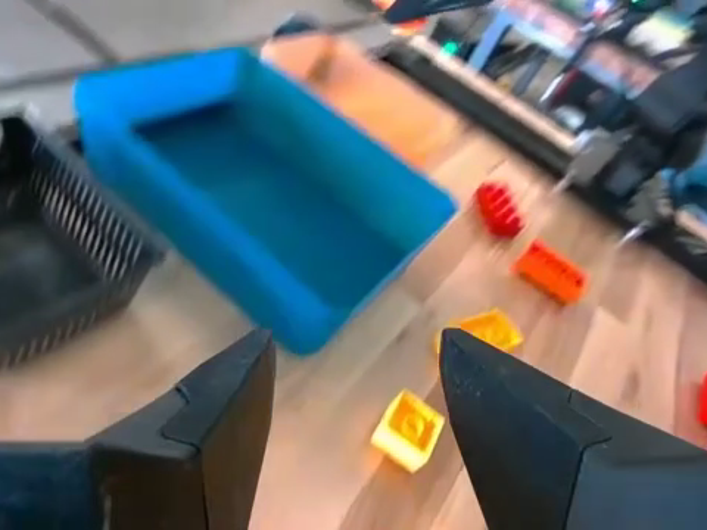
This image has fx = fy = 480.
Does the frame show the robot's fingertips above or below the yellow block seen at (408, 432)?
above
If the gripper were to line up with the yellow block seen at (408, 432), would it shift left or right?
right
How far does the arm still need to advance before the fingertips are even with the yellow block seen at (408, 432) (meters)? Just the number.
0.14
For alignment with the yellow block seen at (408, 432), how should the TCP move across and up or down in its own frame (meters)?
right: 0.04 and down: 0.14
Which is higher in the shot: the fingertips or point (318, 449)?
the fingertips
